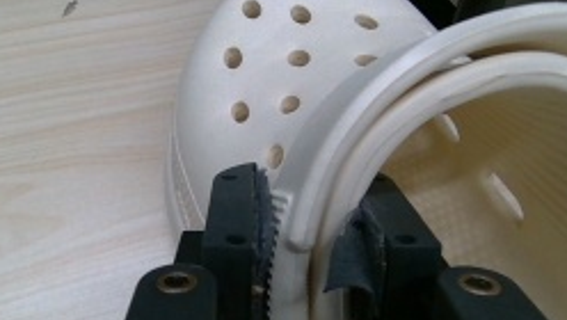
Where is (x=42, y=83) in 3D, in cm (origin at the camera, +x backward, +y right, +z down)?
(-24.1, -11.9, -3.8)

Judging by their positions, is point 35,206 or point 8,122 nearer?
point 35,206

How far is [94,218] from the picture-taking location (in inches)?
7.57

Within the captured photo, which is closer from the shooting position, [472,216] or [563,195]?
[563,195]

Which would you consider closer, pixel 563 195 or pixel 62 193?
pixel 563 195

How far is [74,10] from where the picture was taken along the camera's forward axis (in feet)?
0.913

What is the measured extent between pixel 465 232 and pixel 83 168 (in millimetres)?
154

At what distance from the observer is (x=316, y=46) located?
160mm

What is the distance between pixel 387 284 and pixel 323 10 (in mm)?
115

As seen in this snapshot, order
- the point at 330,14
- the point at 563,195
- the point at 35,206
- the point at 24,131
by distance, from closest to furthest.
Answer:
1. the point at 563,195
2. the point at 330,14
3. the point at 35,206
4. the point at 24,131

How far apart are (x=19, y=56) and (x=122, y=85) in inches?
2.47

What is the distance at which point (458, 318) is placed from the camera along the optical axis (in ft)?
0.211

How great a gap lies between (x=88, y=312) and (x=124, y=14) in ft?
0.570

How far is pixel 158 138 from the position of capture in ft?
0.719

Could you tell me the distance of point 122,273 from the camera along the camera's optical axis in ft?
0.584

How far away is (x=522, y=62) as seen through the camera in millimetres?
95

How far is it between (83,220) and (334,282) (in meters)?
0.142

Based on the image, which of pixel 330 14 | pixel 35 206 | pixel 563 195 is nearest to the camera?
pixel 563 195

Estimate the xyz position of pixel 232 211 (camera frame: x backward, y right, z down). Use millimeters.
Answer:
(-87, -9, 9)

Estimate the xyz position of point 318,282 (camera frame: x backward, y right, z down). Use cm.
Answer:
(-8.6, 0.6, 2.1)

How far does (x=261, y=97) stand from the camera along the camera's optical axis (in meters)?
0.152

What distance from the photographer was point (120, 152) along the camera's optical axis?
21.4 cm

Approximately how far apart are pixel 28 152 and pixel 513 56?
7.71 inches
